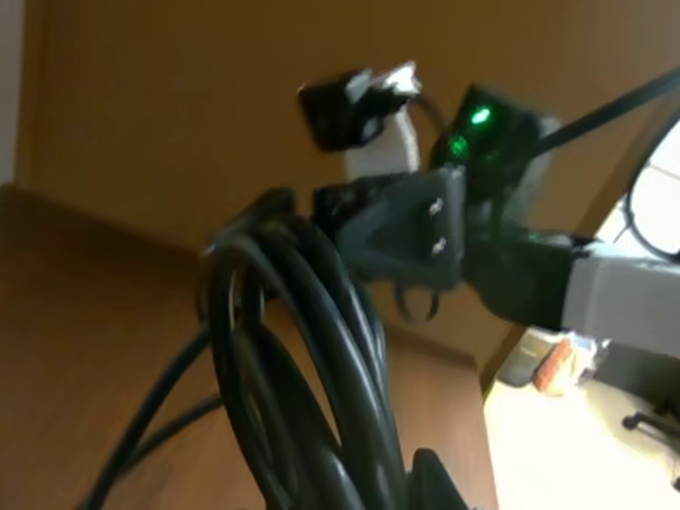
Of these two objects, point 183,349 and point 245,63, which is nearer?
point 183,349

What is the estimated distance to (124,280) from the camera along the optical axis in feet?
2.700

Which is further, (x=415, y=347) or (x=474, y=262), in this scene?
(x=415, y=347)

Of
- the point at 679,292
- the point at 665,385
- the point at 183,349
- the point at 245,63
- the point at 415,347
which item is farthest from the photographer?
the point at 665,385

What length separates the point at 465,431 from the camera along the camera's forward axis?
2.541 ft

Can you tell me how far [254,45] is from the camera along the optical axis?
796 millimetres

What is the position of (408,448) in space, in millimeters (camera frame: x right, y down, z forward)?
(89, 249, 709)

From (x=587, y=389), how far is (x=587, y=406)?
0.144m

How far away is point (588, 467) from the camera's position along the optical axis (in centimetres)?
208.9

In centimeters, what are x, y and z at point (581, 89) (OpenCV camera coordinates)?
(32.6, -22.3, 73.8)

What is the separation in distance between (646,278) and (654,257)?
0.029 m

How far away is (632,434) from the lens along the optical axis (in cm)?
238.8

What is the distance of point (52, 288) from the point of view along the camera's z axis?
29.79 inches

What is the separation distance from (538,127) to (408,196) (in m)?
0.129

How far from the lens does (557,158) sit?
30.64 inches

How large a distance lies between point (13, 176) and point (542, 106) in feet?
2.673

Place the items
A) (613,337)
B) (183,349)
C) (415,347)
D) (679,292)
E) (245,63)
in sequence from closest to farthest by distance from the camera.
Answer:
1. (679,292)
2. (613,337)
3. (183,349)
4. (245,63)
5. (415,347)

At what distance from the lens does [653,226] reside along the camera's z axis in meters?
2.292

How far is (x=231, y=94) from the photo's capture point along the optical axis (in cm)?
83.1

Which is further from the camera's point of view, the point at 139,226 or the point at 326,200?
the point at 139,226

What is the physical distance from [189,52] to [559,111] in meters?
0.518

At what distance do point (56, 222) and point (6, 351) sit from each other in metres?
0.292

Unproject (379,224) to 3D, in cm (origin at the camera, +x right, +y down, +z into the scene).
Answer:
(2.0, -1.5, 28.5)
